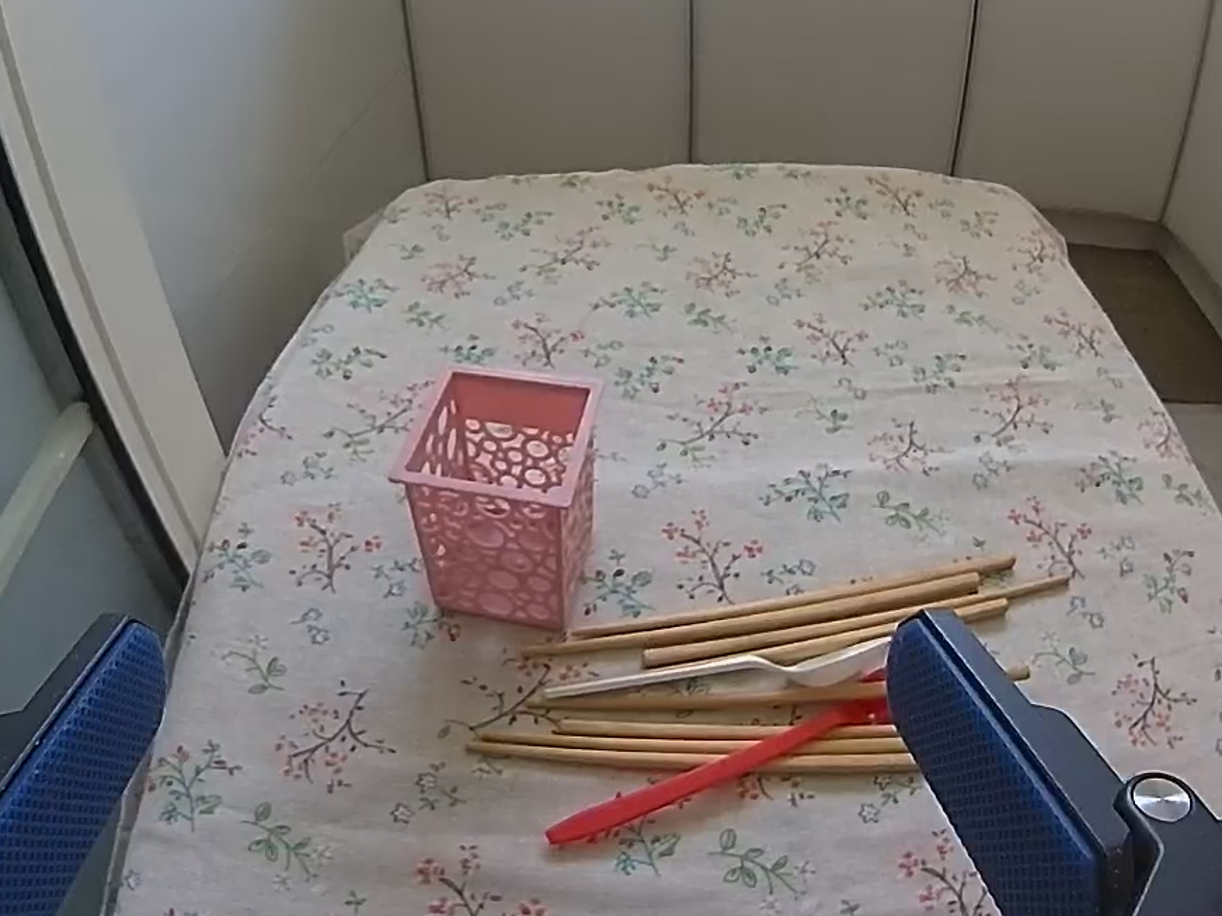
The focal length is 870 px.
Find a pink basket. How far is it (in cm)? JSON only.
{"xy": [498, 539], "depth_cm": 37.3}
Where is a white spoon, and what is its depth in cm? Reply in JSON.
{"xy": [842, 667], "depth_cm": 35.8}
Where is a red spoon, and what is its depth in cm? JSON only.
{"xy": [810, 730], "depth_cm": 34.6}
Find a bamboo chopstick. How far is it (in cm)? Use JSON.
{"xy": [888, 596], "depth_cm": 40.1}
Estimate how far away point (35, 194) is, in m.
0.311
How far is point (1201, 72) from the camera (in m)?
0.964
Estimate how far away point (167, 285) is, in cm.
63.7
